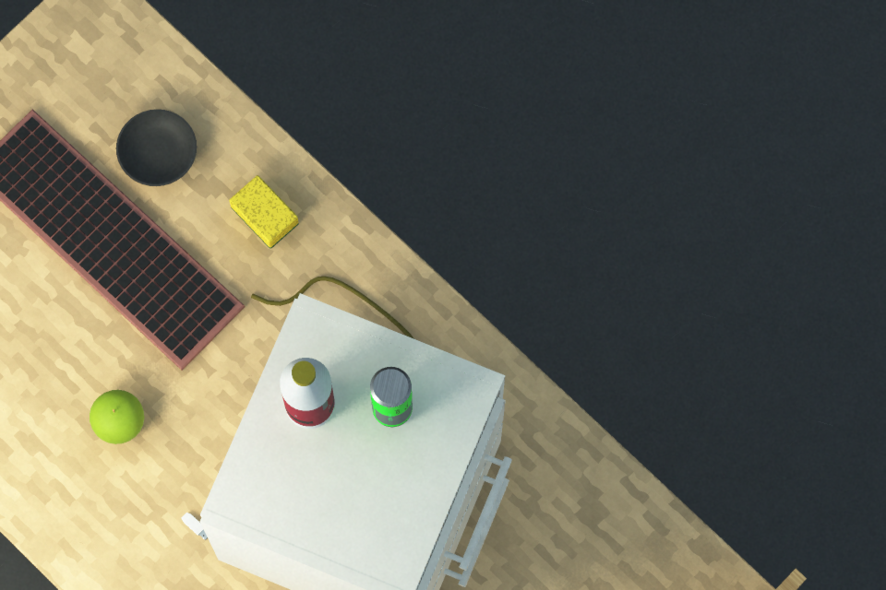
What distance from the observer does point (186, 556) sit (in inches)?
157.80

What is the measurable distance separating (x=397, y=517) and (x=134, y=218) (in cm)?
69.7

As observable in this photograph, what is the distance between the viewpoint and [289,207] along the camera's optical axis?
409.7 cm

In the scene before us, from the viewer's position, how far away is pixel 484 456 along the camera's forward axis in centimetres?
379.9

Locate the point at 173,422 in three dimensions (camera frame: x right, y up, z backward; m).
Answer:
(-0.386, -0.183, -4.056)

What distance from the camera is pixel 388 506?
370.1 centimetres

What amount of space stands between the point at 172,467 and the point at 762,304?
1381 millimetres

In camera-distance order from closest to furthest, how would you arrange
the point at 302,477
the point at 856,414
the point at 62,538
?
the point at 302,477 < the point at 62,538 < the point at 856,414

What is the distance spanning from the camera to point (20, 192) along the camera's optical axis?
4125mm

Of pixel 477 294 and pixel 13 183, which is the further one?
pixel 477 294

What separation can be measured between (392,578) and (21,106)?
98.5 centimetres

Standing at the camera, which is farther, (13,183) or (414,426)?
(13,183)

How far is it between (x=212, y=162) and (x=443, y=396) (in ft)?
2.059

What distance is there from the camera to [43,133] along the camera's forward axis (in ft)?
13.597

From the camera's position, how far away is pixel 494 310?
5.010 metres

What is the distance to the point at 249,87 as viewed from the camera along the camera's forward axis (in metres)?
5.111

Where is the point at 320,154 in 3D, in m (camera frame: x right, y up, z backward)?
(-0.219, 0.252, -5.080)

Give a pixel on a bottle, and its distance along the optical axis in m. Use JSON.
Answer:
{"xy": [307, 393], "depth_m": 3.576}
